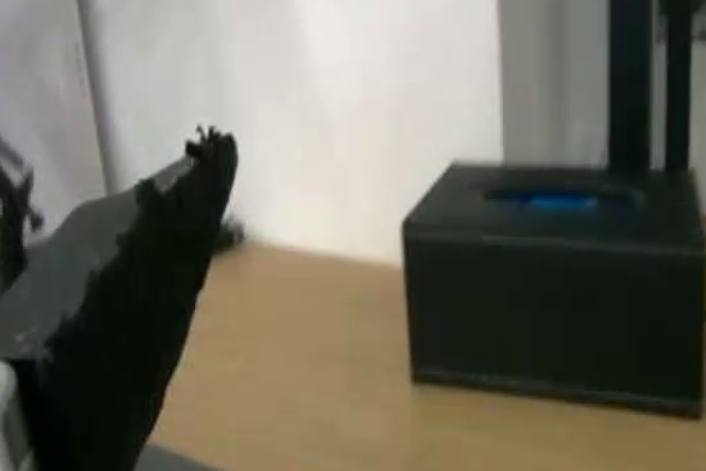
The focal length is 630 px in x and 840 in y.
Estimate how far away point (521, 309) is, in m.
0.429
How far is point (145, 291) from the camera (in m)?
0.090
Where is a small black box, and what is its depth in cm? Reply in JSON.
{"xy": [559, 280], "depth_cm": 41.6}
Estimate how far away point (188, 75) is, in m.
0.721
